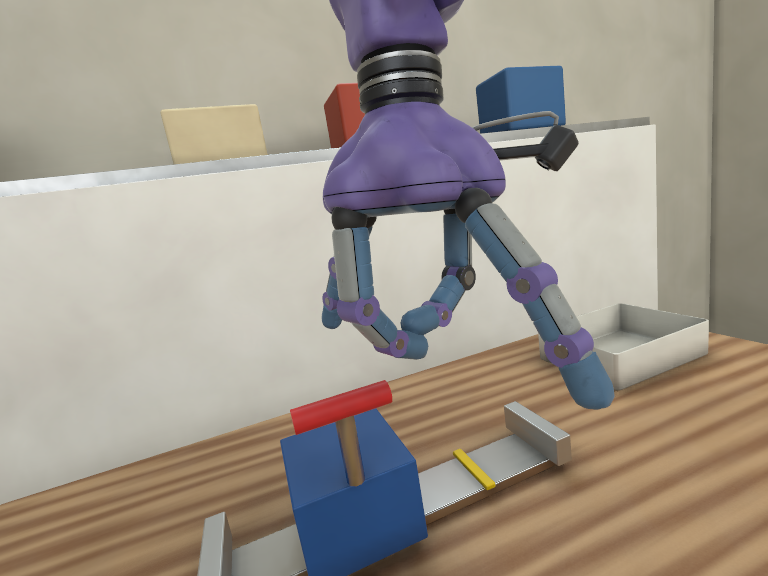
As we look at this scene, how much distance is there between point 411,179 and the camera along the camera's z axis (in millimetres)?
219

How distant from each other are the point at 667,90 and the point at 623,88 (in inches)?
11.89

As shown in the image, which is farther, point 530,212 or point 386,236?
point 530,212

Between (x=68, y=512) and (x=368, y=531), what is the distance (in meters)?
0.431

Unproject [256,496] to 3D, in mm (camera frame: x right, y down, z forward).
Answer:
(-155, 254, 461)

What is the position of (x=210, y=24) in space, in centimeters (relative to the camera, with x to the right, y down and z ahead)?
(-53.8, -81.6, 117.3)

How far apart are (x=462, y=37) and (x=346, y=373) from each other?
1346mm

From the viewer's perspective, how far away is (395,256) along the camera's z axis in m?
1.008

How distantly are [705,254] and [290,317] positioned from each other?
2.410 meters

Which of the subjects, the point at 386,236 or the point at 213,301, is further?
the point at 386,236

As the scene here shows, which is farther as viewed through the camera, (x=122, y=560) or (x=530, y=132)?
(x=530, y=132)

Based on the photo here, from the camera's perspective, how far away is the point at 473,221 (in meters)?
0.233

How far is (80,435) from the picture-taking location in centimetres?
81.0

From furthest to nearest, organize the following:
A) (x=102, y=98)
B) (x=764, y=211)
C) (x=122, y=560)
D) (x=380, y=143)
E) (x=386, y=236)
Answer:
(x=764, y=211) > (x=102, y=98) > (x=386, y=236) > (x=122, y=560) > (x=380, y=143)

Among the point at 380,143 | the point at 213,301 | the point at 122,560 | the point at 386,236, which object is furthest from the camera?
the point at 386,236

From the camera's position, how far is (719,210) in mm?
2081

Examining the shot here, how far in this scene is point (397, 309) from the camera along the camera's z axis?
1031 millimetres

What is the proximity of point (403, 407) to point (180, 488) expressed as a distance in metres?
0.328

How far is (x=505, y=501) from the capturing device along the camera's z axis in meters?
0.394

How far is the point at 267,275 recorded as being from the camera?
900 mm

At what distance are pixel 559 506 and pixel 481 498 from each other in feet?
0.248

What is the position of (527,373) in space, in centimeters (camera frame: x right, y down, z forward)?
(24.9, 14.8, 65.7)

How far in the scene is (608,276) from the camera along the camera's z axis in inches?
50.81
